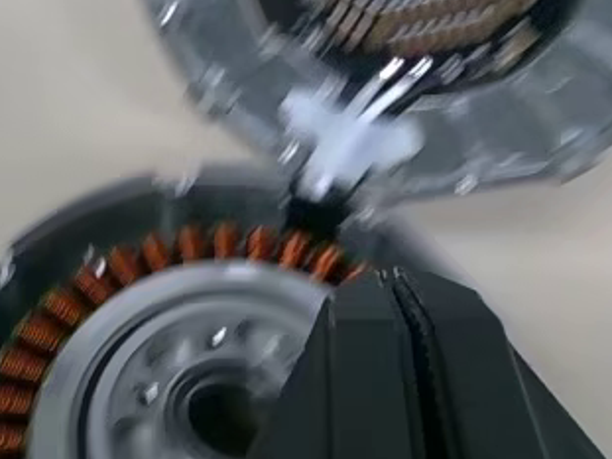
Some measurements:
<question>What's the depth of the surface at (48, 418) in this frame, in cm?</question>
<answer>about 11.8 cm</answer>
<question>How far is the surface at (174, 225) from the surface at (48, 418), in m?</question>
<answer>about 0.042 m</answer>
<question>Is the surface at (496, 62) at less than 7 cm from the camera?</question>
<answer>no</answer>
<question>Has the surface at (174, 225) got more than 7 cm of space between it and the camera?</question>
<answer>yes</answer>
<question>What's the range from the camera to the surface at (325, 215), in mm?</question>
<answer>about 145 mm</answer>
